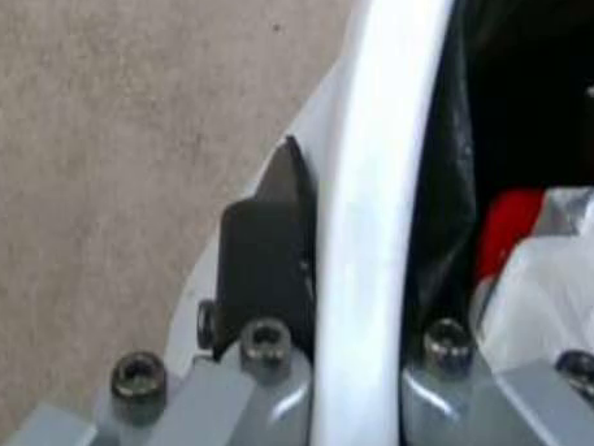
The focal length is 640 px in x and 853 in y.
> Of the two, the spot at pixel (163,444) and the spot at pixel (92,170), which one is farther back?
the spot at pixel (92,170)
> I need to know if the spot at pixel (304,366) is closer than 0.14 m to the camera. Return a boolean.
true
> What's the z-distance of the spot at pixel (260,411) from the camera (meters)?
0.090 m
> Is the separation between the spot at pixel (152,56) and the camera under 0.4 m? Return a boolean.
false
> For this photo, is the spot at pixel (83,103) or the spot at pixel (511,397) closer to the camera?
the spot at pixel (511,397)
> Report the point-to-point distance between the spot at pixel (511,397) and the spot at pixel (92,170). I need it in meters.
0.462 m
